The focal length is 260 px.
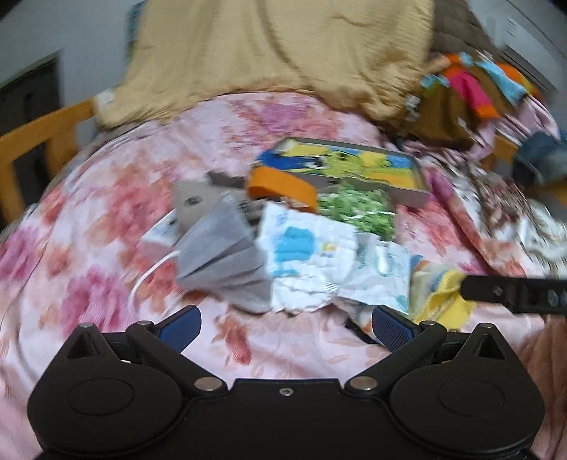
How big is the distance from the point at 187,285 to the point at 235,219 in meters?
0.08

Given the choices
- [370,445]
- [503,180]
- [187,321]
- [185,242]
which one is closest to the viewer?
[370,445]

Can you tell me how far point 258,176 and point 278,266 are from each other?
0.12 metres

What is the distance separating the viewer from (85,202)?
0.923 ft

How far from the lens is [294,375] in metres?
0.20

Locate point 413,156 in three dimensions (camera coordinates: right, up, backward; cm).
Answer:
(33.2, 22.9, -61.4)

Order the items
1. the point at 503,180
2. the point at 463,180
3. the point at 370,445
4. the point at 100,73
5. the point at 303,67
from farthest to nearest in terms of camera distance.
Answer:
the point at 100,73 → the point at 303,67 → the point at 463,180 → the point at 503,180 → the point at 370,445

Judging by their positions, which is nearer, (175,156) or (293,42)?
(175,156)

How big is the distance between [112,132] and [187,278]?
0.64 m

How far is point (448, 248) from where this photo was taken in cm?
39.9

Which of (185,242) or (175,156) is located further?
(175,156)

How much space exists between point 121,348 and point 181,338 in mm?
37

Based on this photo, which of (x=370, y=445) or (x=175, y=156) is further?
(x=175, y=156)

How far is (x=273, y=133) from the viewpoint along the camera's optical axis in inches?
28.18

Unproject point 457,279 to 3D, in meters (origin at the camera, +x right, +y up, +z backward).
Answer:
(0.170, -0.036, -0.224)

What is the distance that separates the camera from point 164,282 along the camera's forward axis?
265 mm

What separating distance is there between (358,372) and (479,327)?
172 millimetres

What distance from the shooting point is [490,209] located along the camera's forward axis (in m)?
0.41

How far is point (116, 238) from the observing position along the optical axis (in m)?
0.29

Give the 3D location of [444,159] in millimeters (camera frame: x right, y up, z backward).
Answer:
(419, 225, -590)

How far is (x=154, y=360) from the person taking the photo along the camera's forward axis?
69 millimetres

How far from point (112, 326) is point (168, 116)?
0.73 meters

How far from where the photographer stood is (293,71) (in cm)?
77.1
